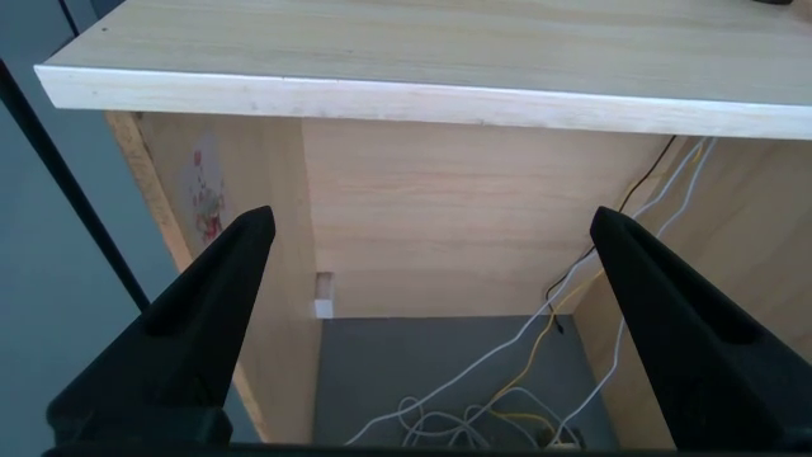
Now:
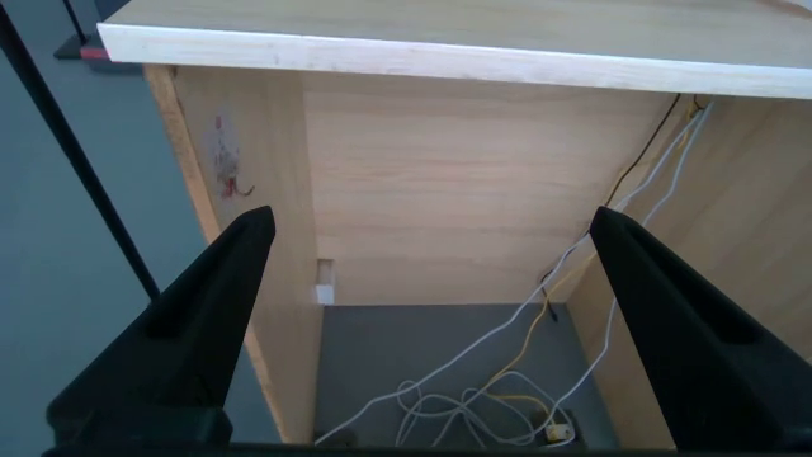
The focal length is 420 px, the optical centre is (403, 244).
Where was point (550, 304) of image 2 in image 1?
[556, 317]
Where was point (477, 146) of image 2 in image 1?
[482, 159]
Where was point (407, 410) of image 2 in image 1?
[409, 429]
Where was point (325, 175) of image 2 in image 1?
[323, 189]
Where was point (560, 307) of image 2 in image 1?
[566, 319]
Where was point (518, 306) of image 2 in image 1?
[524, 319]
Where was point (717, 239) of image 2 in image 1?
[735, 258]
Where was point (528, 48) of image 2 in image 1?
[552, 90]
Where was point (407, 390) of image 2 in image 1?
[410, 409]
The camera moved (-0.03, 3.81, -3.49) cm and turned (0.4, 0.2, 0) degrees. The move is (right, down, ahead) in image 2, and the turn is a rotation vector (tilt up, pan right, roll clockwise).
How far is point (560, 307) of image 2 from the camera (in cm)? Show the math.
Match in image 1: (566, 319)
Lens distortion: small
With the camera's turn undone = (566, 319) rotated by (-0.4, -0.2, 0) degrees = (565, 322)
Disparity in y = 322 - 307 = 15 px
Pixels from centre = 322 - 244 = 78 px
Depth = (focal length * move down - pixels from centre * move ahead) / disparity = (420 * 3.81 - 78 * (-3.49)) / 15 = (1600.2 - (-272.22)) / 15 = 1872.42 / 15 = 124.8 cm
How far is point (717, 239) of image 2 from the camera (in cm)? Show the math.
Match in image 1: (735, 258)
Lens distortion: small
With the camera's turn undone = (735, 258) rotated by (-0.4, -0.2, 0) degrees = (733, 261)
Disparity in y = 261 - 239 = 22 px
Pixels from centre = 261 - 244 = 17 px
Depth = (focal length * move down - pixels from centre * move ahead) / disparity = (420 * 3.81 - 17 * (-3.49)) / 22 = (1600.2 - (-59.33)) / 22 = 1659.53 / 22 = 75.4 cm
